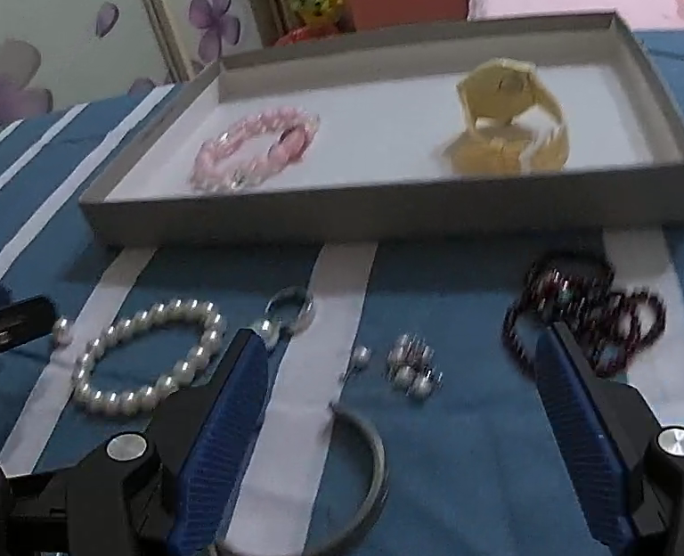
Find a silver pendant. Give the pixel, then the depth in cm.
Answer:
(289, 314), 24.0 cm

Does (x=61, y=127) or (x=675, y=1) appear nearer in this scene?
(x=61, y=127)

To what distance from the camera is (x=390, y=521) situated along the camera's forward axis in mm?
160

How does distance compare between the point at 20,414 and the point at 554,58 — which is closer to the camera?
the point at 20,414

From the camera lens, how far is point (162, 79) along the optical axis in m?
1.562

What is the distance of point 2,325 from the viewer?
0.201 meters

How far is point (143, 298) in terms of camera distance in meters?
0.273

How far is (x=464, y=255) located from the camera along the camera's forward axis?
0.237 m

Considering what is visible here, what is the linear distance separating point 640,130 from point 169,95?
42.1cm

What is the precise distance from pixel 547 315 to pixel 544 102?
5.26 inches

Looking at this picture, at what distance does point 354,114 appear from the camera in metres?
0.362

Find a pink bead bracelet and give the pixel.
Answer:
(257,148)

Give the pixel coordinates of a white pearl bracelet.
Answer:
(146, 359)

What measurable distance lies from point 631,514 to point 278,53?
422mm

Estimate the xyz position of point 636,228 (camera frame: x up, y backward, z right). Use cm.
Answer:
(1.9, -21.7, 12.9)

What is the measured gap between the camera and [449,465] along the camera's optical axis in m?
0.169

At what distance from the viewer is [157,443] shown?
81 mm

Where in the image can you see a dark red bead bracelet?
(582, 314)

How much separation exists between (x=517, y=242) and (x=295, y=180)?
0.141 meters

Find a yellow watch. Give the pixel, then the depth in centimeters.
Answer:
[511, 117], 28.6 centimeters

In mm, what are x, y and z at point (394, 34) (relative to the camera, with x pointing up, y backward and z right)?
(182, -383, 38)

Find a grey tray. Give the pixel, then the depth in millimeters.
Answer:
[386, 201], 237 millimeters
